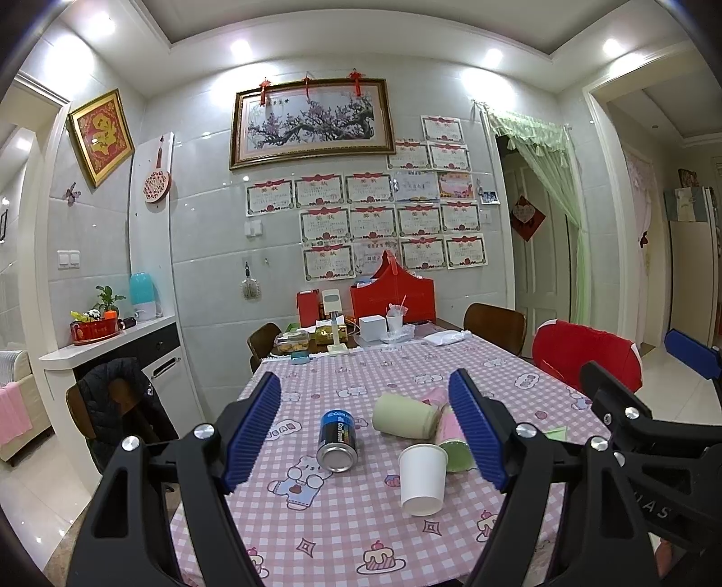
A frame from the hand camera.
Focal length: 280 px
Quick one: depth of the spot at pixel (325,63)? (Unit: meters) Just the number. 1.36
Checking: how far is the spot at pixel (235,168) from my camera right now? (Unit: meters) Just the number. 1.38
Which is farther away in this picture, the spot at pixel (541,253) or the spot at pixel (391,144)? spot at pixel (541,253)
